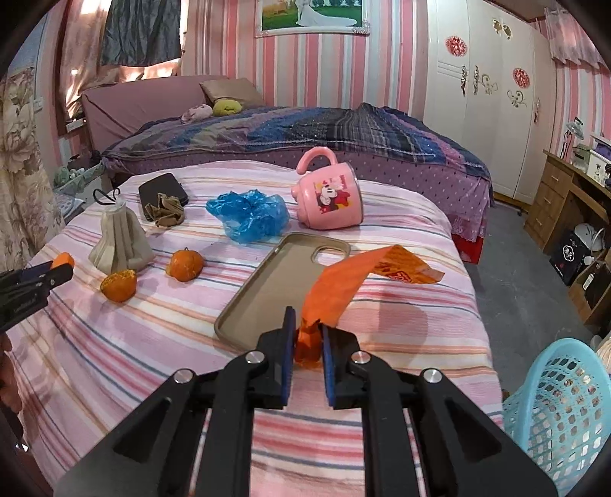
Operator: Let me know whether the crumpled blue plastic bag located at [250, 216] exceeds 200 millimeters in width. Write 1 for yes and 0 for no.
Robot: 0
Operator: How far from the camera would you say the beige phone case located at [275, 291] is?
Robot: The depth is 20.6 centimeters.
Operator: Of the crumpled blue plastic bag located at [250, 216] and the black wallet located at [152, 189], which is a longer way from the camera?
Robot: I'd go with the black wallet.
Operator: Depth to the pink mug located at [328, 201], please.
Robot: The depth is 25.2 centimeters.
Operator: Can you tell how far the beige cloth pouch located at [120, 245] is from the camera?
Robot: Close to 19.7 centimeters.
